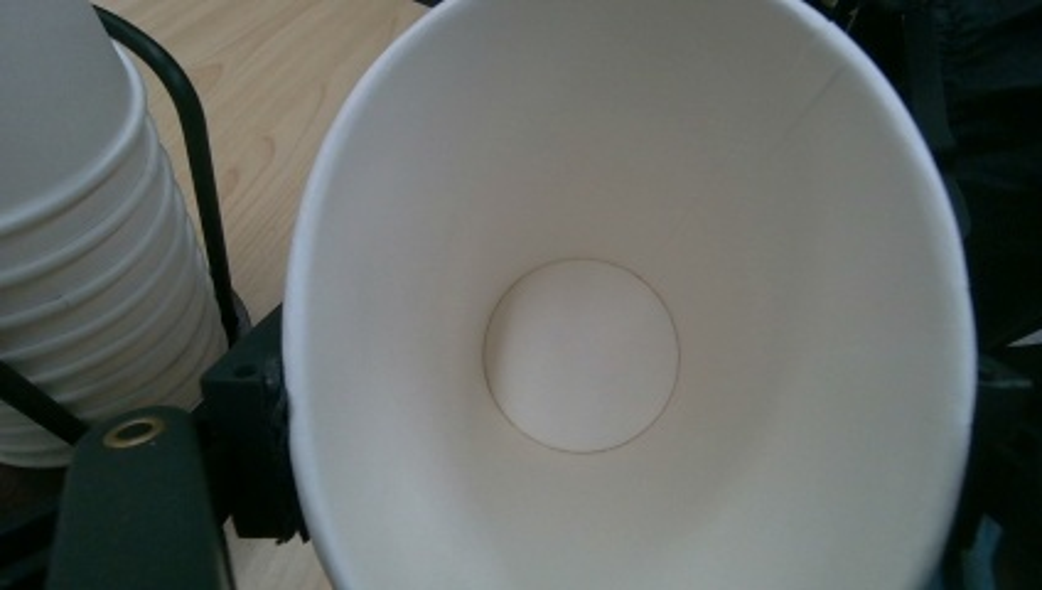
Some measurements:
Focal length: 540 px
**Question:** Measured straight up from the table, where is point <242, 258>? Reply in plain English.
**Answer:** It's 0.0 cm up.

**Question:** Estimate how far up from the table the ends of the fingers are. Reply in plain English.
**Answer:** The drop is 13.9 cm.

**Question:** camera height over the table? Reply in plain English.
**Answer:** It's 22.4 cm up.

